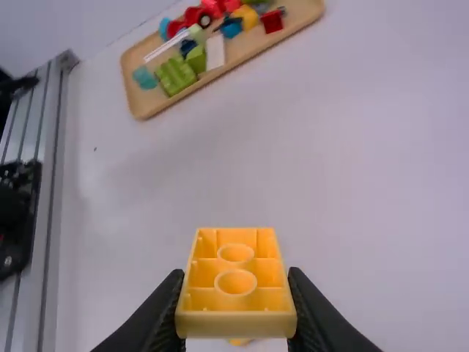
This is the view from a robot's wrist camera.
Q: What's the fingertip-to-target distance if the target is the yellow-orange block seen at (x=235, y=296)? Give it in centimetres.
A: 1.5 centimetres
